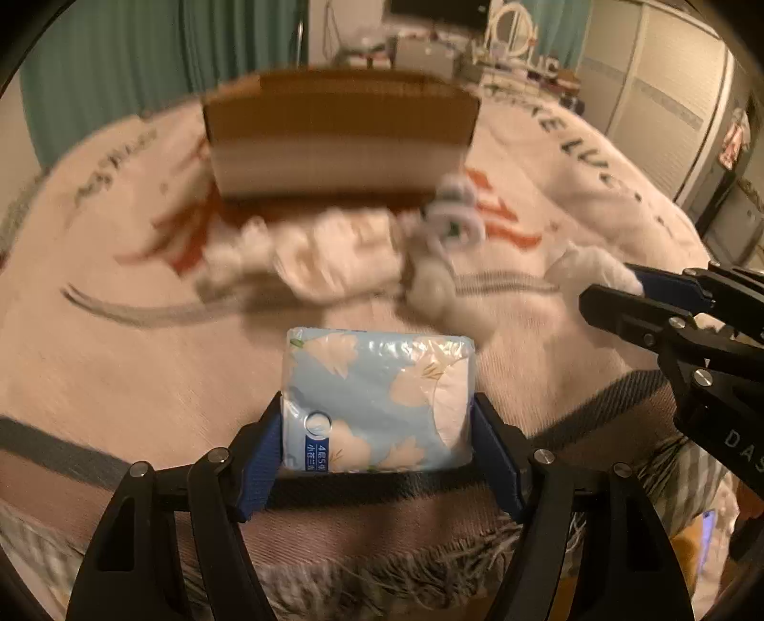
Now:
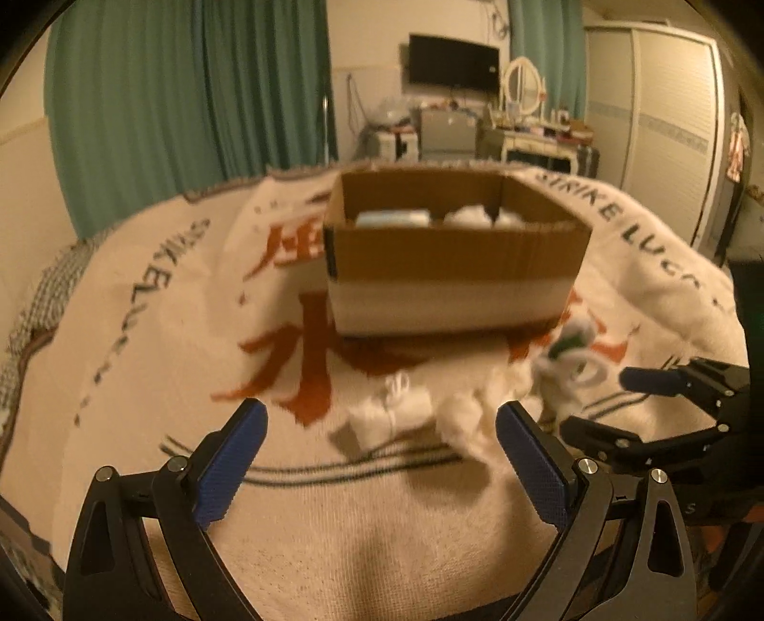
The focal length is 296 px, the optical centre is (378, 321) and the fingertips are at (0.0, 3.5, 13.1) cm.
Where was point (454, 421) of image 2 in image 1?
[276, 248]
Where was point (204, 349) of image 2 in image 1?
[122, 227]
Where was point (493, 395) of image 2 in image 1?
[325, 232]
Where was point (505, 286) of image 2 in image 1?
[372, 145]
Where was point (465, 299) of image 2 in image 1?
[330, 156]
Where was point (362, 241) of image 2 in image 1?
[232, 107]
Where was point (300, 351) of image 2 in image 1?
[194, 220]
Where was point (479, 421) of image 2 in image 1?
[297, 250]
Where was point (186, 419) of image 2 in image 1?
[89, 274]
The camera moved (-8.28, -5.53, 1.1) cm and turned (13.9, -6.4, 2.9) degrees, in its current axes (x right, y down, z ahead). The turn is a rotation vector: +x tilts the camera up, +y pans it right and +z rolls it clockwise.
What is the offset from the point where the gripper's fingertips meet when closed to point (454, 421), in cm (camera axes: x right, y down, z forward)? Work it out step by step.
In image 1: (276, 248)
Lens distortion: too large to triangulate
Estimated depth ≈ 15.4 cm
Right of the camera ≈ 4.2 cm
Down from the camera ≈ 5.6 cm
Offset = (right, down, depth) - fingertips = (4.2, 5.6, 15.4) - (0.0, 3.5, 13.1) = (4.2, 2.1, 2.3) cm
Between the fingers? no
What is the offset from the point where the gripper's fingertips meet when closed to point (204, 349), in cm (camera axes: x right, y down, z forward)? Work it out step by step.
In image 1: (122, 227)
Lens distortion: too large to triangulate
Estimated depth ≈ 24.8 cm
Right of the camera ≈ -16.8 cm
Down from the camera ≈ 2.7 cm
Offset = (right, down, depth) - fingertips = (-16.8, 2.7, 24.8) - (0.0, 3.5, 13.1) = (-16.8, -0.8, 11.7) cm
Between the fingers? no
